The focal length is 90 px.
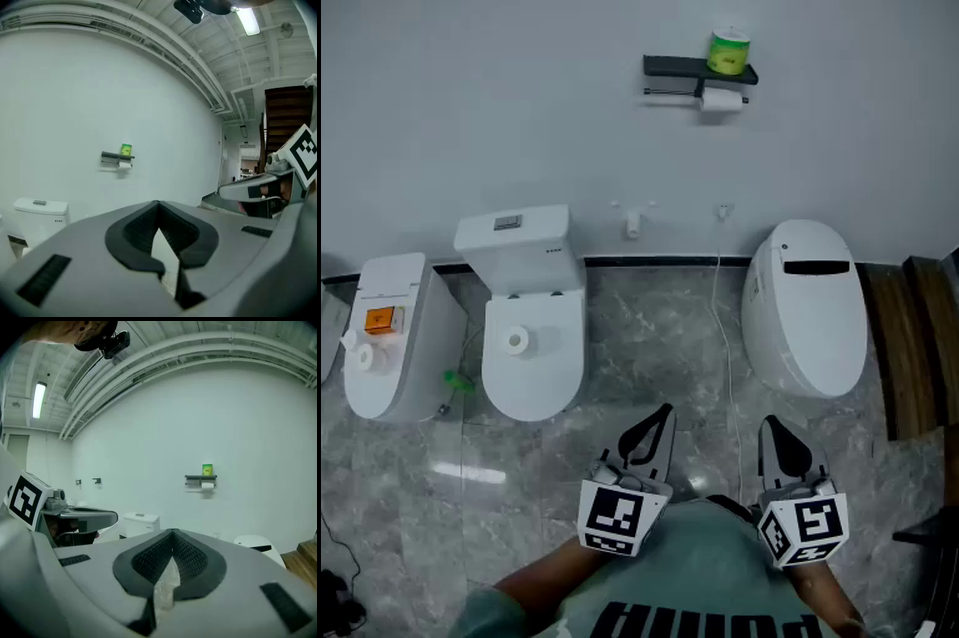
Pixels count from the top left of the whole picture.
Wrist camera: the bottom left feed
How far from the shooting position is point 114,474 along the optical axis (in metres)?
1.469

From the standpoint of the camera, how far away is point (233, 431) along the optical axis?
669 millimetres

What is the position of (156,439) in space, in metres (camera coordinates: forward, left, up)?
(1.071, 0.027, 0.482)

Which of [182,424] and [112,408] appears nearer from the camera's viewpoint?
[182,424]

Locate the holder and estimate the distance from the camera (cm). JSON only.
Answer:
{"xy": [200, 480], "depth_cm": 79.5}

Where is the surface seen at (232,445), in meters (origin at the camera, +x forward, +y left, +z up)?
(0.692, -0.690, 0.334)

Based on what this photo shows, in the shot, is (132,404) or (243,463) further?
(132,404)

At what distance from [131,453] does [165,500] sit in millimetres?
782

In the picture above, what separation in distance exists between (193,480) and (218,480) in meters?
0.246

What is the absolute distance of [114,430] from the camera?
1.453 metres

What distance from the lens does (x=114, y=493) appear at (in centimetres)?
151.1

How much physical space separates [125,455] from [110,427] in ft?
2.393

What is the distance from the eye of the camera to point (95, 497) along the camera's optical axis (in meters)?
1.859

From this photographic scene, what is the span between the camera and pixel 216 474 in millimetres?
788

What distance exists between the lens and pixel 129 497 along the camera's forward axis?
1345 mm

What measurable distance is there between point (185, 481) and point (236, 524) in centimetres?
71.0

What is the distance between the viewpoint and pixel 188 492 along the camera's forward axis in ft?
3.060

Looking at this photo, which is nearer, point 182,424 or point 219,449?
point 219,449
